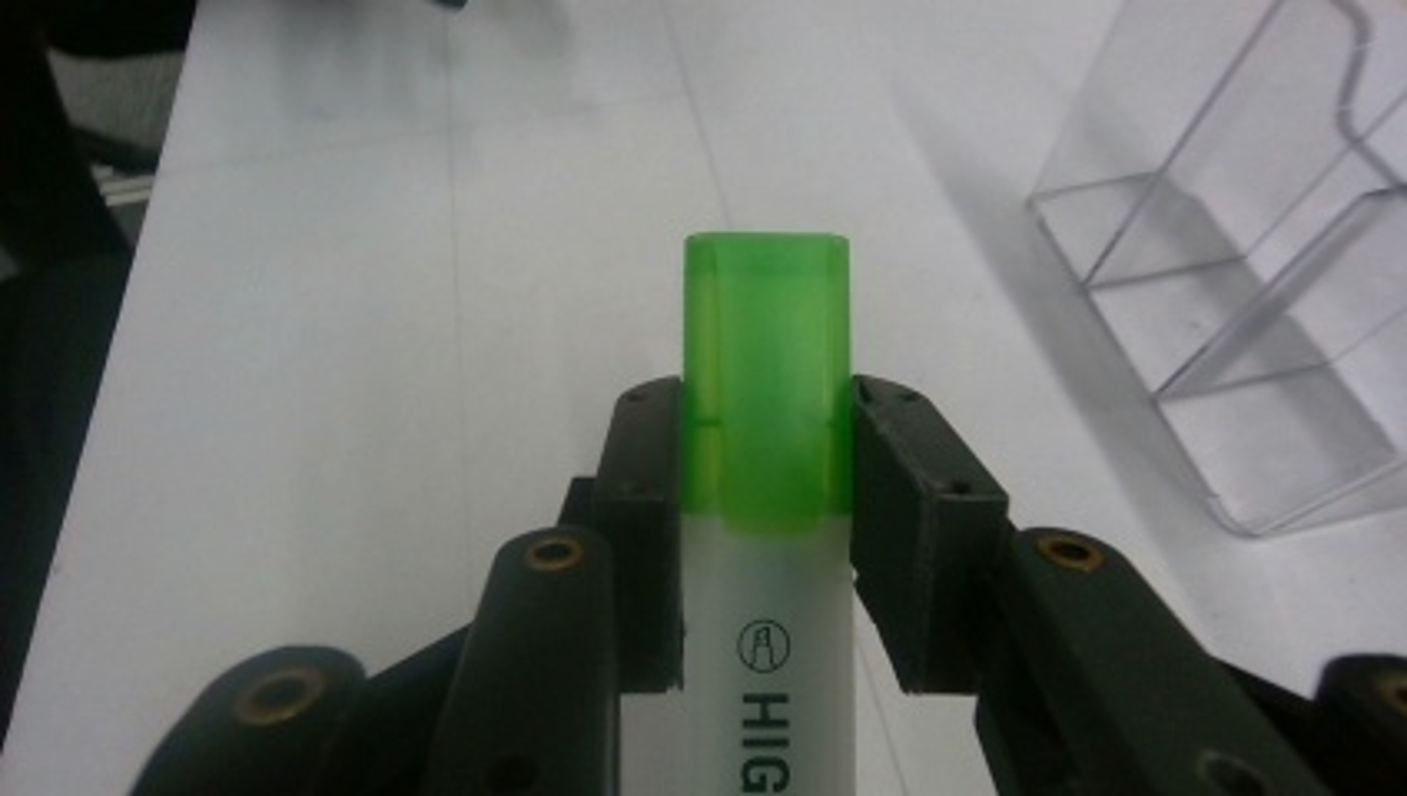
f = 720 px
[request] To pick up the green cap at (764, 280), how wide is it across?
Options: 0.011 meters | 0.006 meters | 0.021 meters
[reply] 0.021 meters
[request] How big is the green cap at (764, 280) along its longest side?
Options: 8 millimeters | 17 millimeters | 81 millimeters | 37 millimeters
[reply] 37 millimeters
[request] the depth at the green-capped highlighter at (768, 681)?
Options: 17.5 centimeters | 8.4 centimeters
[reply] 8.4 centimeters
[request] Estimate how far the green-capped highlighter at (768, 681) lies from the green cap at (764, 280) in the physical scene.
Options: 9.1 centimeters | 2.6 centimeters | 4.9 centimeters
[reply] 4.9 centimeters
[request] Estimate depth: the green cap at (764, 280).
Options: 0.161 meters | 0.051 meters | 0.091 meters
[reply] 0.091 meters
